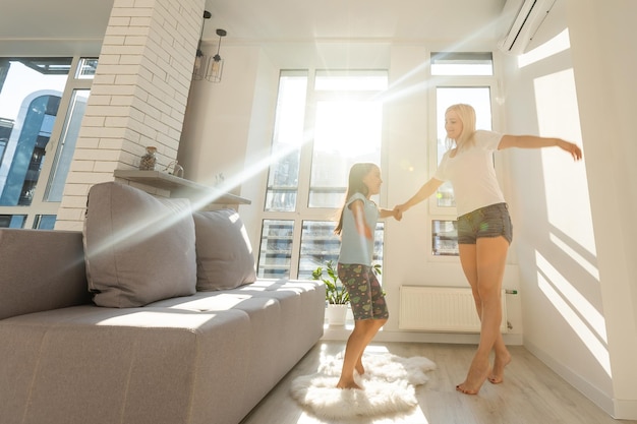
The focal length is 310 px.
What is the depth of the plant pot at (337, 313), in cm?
281.8
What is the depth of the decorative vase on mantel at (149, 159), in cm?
239.6
